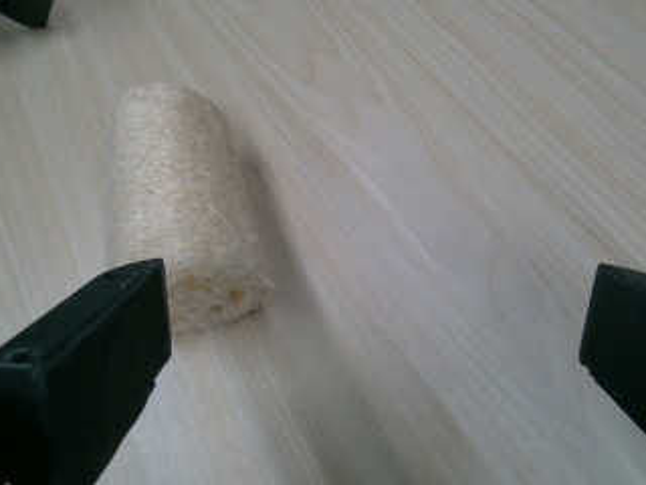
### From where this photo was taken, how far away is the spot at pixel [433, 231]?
About 17.5 centimeters.

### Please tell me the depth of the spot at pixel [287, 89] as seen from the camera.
Close to 21.6 centimeters.

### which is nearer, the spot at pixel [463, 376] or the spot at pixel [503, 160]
The spot at pixel [463, 376] is closer to the camera.

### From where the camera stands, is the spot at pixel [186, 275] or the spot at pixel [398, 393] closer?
The spot at pixel [186, 275] is in front.

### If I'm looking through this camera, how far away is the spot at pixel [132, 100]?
15.1 centimeters, roughly.

